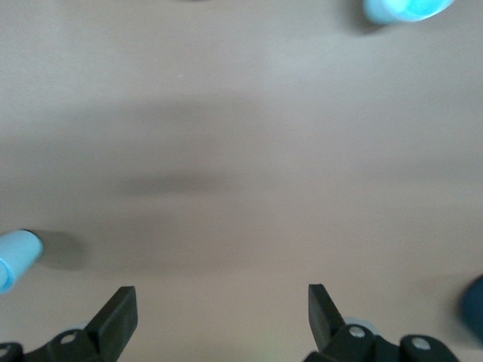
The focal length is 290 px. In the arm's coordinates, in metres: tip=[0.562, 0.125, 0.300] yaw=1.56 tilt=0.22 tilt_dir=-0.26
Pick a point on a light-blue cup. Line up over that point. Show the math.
Light-blue cup: pixel (381, 11)
Where the gripper would land: (244, 158)
Gap right in the image ≈ 0.162 m
Gap up in the image ≈ 0.187 m
Image right, in the arm's axes = (cos(yaw), sin(yaw)) = (cos(1.56), sin(1.56)) = (0.011, 1.000)
Image up, in the arm's axes = (-sin(yaw), cos(yaw)) = (-1.000, 0.011)
Move = gap right × image right + gap up × image up = 0.162 × (0.011, 1.000) + 0.187 × (-1.000, 0.011) = (-0.185, 0.164) m
Goal = tip + move = (0.562, 0.125) + (-0.185, 0.164) = (0.377, 0.289) m
Distance to move = √((-0.185)² + 0.164²) = 0.247 m
Lined up already (within 0.02 m)? 0.247 ≥ 0.02, so no
